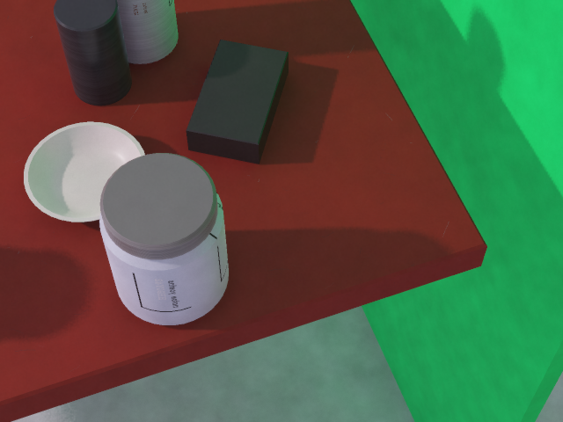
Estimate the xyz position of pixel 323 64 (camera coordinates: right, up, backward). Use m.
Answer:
(0.031, 0.109, -0.765)

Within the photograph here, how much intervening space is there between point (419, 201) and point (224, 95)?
6.07 inches

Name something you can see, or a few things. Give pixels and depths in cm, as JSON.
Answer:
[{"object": "box", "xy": [237, 101], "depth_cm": 71.5}, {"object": "bowl", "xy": [76, 169], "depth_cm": 70.8}]

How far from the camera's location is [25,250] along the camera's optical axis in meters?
0.677

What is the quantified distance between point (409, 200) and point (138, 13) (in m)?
0.229

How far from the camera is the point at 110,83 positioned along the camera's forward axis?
2.382 ft

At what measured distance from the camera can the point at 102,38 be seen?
0.688 meters

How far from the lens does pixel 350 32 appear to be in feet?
2.567

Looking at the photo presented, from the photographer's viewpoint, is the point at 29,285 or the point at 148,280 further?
the point at 29,285

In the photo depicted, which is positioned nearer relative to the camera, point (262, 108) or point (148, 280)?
point (148, 280)

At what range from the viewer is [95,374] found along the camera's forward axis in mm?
631

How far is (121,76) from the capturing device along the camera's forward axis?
2.396 ft

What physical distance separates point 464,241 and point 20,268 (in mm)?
292

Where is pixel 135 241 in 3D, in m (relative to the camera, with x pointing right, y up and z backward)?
(-0.081, -0.017, -0.570)

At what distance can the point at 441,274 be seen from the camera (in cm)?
69.1

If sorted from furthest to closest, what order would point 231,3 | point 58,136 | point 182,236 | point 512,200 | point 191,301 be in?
point 512,200 → point 231,3 → point 58,136 → point 191,301 → point 182,236

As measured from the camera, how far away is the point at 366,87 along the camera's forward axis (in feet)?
2.471

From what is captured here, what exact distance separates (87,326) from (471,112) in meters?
0.415
